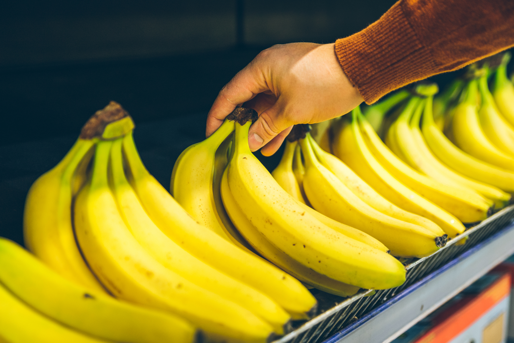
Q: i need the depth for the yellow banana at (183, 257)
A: About 321 mm.
